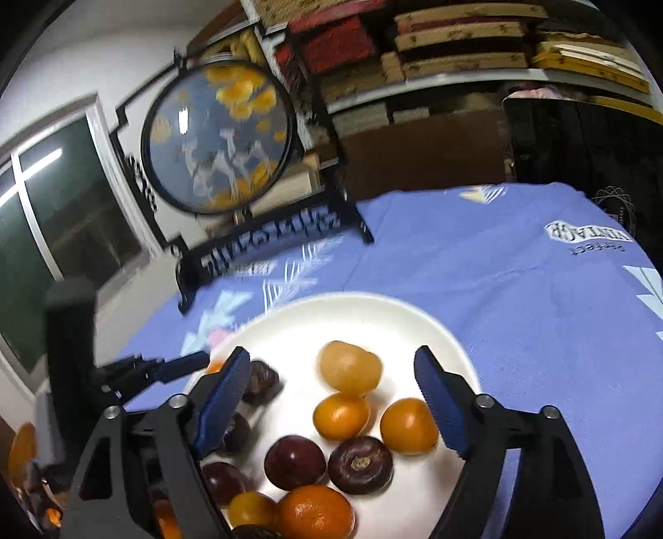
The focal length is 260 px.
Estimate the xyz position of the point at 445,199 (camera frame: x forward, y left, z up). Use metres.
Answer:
(0.442, -0.217, 0.161)

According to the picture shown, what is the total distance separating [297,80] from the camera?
12.77 inches

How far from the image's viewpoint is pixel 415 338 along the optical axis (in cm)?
19.4

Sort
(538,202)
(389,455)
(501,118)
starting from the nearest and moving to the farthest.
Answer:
1. (389,455)
2. (538,202)
3. (501,118)

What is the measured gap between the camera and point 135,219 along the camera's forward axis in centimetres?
105.1

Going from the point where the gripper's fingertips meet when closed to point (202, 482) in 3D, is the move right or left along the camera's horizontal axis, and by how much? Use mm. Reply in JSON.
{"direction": "left", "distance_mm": 34}

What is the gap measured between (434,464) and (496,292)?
0.175 metres

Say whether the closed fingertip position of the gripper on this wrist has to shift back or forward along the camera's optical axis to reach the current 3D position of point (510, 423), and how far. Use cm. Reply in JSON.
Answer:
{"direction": "back", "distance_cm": 7.0}

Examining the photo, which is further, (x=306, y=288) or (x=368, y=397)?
(x=306, y=288)

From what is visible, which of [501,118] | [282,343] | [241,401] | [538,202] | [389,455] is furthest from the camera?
[501,118]

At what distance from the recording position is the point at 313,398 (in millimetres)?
199

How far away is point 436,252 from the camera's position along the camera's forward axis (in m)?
0.315

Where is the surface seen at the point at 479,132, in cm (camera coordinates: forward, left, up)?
(74.3, -56.3, 57.7)

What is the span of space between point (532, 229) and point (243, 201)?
0.466 m

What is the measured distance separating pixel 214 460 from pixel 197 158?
1.481ft

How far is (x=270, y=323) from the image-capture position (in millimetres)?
262

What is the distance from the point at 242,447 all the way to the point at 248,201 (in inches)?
15.21

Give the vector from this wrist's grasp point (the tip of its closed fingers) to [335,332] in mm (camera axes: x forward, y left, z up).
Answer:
(116, -1, -12)

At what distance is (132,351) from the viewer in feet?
1.244

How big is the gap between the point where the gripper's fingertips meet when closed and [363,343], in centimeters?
10.2

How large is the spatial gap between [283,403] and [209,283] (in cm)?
38.2

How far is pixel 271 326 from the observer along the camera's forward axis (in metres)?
0.261

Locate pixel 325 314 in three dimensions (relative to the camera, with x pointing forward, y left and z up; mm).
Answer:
(254, 8, -32)

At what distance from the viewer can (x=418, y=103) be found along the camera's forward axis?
0.841 metres

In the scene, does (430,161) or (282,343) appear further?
(430,161)

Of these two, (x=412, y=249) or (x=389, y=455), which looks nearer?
(x=389, y=455)

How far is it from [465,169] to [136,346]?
1192mm
